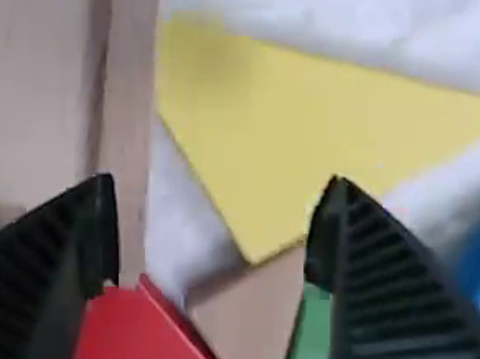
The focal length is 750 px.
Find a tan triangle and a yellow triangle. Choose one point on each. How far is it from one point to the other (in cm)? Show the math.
Tan triangle: pixel (253, 320), depth: about 17.2 cm
Yellow triangle: pixel (310, 129), depth: about 16.8 cm
Offset in the image plane: about 4.6 cm
Depth offset = 17.2 - 16.8 = 0.4 cm
Distance = sqrt(offset in the image plane^2 + depth offset^2) = sqrt(4.6^2 + 0.4^2) = 4.6 cm
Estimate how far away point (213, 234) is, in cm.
17.6
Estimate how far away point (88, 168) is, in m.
0.174
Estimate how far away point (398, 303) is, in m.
0.095
